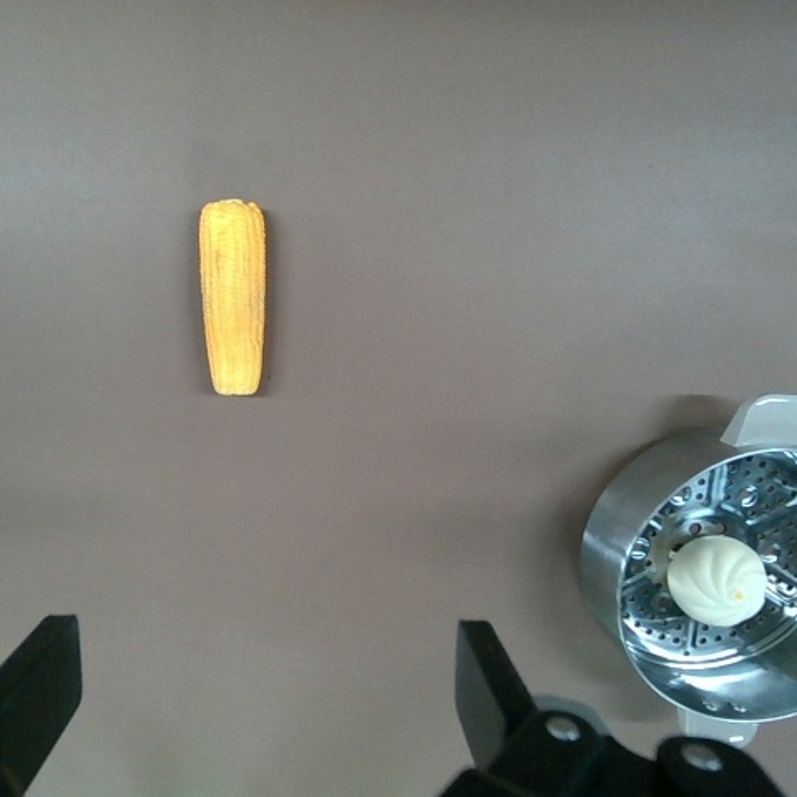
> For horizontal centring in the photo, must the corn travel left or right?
right
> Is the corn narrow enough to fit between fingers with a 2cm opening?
no
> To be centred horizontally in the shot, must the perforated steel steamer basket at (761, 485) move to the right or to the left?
left
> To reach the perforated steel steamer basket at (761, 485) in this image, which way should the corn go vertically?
down
